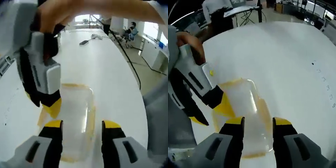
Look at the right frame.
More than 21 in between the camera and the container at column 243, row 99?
Nope.
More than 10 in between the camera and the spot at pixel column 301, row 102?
Nope.
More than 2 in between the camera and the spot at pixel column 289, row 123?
Yep.
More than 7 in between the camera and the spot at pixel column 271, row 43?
Yep.
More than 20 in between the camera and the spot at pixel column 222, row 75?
Nope.
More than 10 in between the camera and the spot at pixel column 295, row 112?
Nope.
